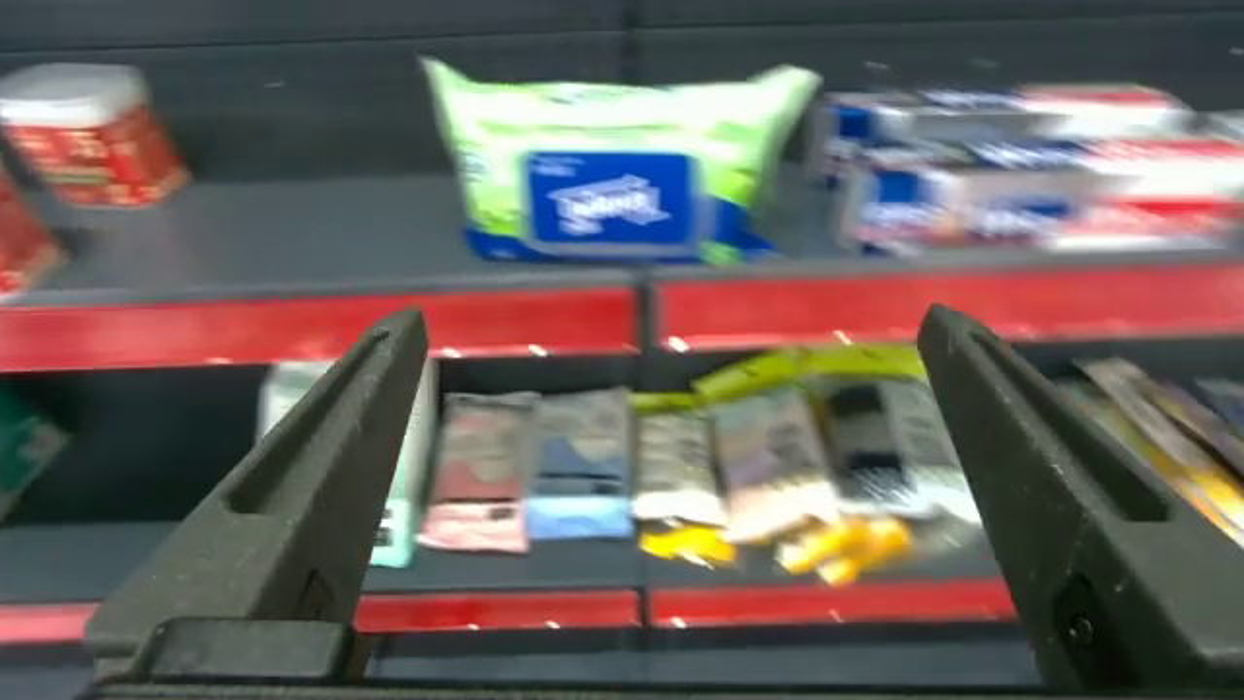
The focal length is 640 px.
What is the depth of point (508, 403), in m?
0.816
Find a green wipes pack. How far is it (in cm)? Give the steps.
Pixel: (615, 172)
Edge pixels: (455, 158), (770, 165)
Size in the image = √((770 − 455)² + (165 − 158)²) = 315 px
Real size ≈ 17.7 cm
Depth = focal length × real size / size in the image = 640 × 17.7 / 315 = 36.0 cm
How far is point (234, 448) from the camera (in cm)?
83.0
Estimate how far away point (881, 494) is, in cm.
63.4
